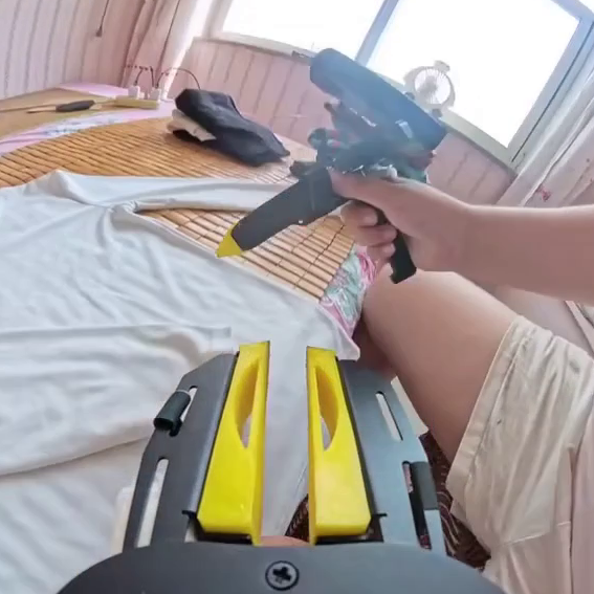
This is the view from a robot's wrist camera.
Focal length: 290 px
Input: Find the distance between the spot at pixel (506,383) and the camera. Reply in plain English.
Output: 27.5 cm or so.
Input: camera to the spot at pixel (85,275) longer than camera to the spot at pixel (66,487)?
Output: Yep
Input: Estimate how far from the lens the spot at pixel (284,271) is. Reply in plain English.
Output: The depth is 45.0 cm.
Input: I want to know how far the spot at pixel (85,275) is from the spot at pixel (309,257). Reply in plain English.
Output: It's about 34.6 cm.
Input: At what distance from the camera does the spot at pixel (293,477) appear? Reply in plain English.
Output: Maybe 25.4 cm.
